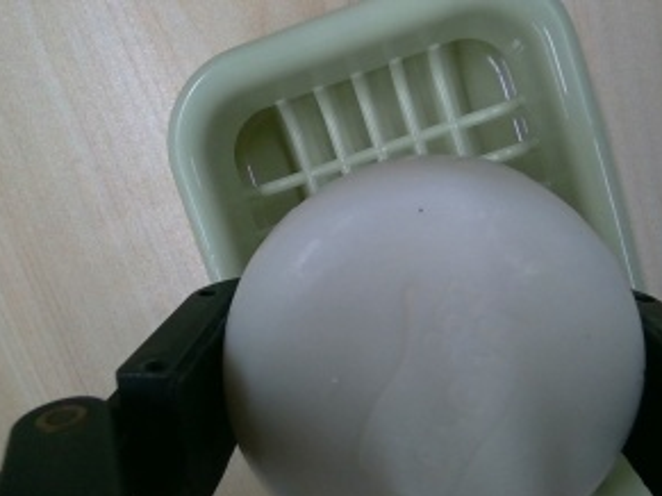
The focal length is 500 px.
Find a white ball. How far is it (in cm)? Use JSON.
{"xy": [433, 344], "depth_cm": 6.6}
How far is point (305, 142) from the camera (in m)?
0.12
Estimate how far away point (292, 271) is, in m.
0.07
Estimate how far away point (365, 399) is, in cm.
6.7
